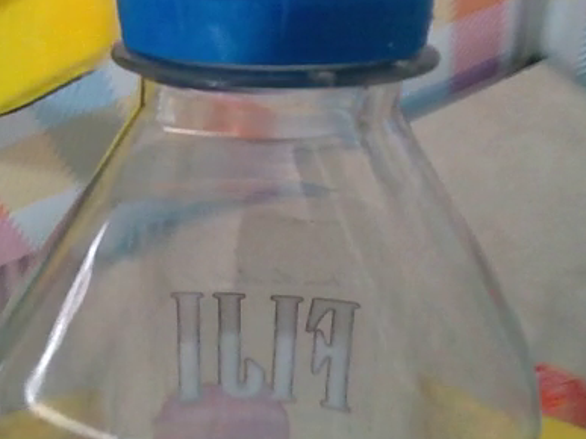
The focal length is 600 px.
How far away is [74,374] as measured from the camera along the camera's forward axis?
5.0 cm

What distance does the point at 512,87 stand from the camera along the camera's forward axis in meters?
0.794

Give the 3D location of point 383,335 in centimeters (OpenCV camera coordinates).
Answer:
(0.7, 1.0, 5.0)

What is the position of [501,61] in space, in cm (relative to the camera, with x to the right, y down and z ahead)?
(30.2, -23.1, 88.0)

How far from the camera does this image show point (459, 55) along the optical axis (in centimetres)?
83.3

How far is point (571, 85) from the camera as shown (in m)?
0.778

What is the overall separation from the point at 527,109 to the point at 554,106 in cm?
3.1

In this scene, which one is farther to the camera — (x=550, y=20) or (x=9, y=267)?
(x=550, y=20)

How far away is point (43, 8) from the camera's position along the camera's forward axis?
151 millimetres

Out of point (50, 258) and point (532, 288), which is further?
point (532, 288)

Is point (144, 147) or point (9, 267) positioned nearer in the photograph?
point (144, 147)

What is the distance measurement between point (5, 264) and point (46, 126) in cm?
21.1

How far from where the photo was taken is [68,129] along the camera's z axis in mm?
640

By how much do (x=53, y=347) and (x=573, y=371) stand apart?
56.6 cm

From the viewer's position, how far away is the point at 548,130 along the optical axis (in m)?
0.733

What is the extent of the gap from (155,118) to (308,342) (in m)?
0.024

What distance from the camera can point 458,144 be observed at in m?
0.743
